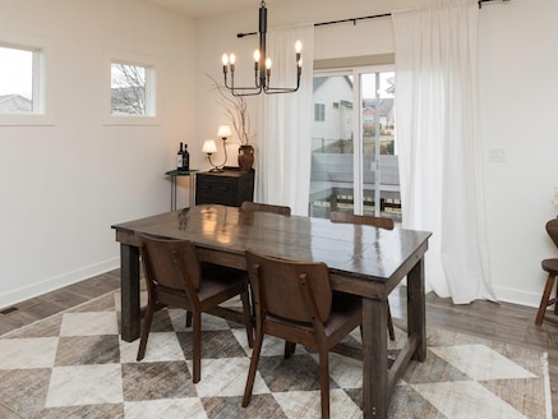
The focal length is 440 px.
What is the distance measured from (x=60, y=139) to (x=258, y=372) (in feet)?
9.40

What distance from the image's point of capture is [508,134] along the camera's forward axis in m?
3.75

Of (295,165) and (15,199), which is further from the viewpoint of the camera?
(295,165)

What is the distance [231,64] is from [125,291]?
166cm

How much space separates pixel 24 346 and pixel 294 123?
3.15 m

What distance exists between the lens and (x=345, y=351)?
244cm

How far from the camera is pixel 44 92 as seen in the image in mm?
3905

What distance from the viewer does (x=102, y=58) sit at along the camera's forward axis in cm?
439

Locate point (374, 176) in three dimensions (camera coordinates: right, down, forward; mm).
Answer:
(982, -333, 4563)

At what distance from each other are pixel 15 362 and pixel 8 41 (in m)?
2.53

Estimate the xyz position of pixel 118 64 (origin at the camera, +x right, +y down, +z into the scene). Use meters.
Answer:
(-1.70, -1.53, 4.67)

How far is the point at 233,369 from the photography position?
2677 millimetres

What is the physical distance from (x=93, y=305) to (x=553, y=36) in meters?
4.29

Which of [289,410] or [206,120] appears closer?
[289,410]

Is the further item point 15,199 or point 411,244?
point 15,199

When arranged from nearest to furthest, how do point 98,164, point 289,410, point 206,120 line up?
point 289,410, point 98,164, point 206,120

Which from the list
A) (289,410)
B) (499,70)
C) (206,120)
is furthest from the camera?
(206,120)

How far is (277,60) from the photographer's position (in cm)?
477

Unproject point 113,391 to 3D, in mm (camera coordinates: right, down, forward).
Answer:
(-920, 1008, 2440)

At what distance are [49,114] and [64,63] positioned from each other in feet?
1.65

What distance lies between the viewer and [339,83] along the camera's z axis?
4.72m

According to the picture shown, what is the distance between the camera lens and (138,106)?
4.96 m

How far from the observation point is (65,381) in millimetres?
2540
